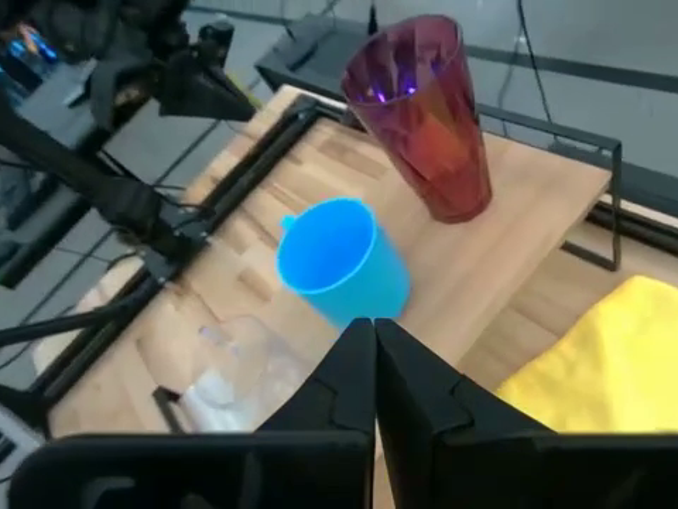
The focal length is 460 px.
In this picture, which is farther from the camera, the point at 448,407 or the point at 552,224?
the point at 552,224

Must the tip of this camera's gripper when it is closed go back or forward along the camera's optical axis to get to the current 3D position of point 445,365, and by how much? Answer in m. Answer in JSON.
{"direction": "back", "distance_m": 0.031}

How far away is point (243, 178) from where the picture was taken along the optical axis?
0.860 metres

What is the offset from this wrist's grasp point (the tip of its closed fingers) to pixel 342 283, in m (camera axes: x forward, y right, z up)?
(0.217, -0.007, -0.001)

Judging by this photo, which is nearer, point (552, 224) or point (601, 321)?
point (552, 224)

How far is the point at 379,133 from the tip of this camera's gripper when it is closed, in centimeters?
25.9

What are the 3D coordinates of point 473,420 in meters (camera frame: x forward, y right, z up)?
(0.061, 0.018, -0.022)

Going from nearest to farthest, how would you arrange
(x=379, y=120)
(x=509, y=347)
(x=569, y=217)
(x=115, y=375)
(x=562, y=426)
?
1. (x=379, y=120)
2. (x=569, y=217)
3. (x=562, y=426)
4. (x=509, y=347)
5. (x=115, y=375)

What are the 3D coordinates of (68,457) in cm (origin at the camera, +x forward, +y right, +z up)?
(3.4, -2.1, -1.5)

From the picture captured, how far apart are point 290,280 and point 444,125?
0.161m

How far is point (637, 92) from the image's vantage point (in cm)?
167.0

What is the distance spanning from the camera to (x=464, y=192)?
38.4 centimetres

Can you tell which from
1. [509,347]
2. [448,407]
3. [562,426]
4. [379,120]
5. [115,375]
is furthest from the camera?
[115,375]

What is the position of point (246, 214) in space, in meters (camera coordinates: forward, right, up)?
(0.816, -0.165, 0.072)

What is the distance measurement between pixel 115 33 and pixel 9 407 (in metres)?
0.664

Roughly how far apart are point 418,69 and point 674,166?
151.8cm

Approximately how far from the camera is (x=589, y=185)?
37.8 cm

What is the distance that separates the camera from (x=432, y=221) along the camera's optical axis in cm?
43.5

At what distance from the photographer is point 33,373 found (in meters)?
0.850

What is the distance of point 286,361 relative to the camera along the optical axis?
42.5 cm

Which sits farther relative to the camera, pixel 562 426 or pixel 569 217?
pixel 562 426

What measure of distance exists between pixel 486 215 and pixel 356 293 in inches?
5.98

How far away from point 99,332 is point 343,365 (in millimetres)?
852

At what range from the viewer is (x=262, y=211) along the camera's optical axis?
80.2cm

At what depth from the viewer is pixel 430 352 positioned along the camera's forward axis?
0.085m

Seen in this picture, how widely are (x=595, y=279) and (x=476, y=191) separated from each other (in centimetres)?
20.5

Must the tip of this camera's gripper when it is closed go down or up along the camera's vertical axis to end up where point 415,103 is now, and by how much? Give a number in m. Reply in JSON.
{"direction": "up", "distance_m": 0.121}
